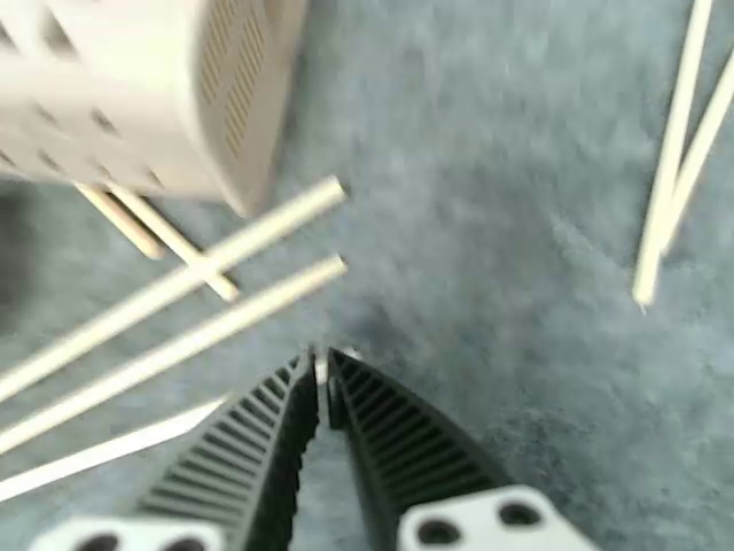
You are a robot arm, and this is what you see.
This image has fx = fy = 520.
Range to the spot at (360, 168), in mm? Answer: 174mm.
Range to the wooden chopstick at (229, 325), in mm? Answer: 168mm.
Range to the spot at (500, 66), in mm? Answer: 176mm.
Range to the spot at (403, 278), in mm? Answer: 165mm.
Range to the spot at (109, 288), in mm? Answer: 175mm.
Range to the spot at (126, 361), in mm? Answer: 170mm.
